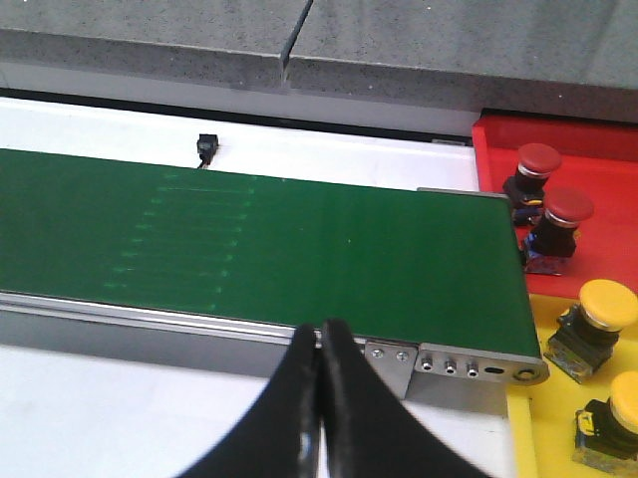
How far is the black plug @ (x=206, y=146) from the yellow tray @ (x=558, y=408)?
Straight-line distance, the black plug @ (x=206, y=146) to the yellow tray @ (x=558, y=408): 41.4 cm.
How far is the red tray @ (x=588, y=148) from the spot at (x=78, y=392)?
Straight-line distance, the red tray @ (x=588, y=148) to the spot at (x=78, y=392): 55.1 cm.
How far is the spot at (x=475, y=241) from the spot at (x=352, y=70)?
Straight-line distance, the spot at (x=475, y=241) to the spot at (x=352, y=70): 24.5 cm.
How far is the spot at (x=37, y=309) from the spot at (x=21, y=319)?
Straight-line distance, the spot at (x=37, y=309) to the spot at (x=21, y=319): 2.3 cm.
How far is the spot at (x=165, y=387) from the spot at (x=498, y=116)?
Straight-line distance, the spot at (x=165, y=387) to the spot at (x=498, y=116): 43.0 cm.
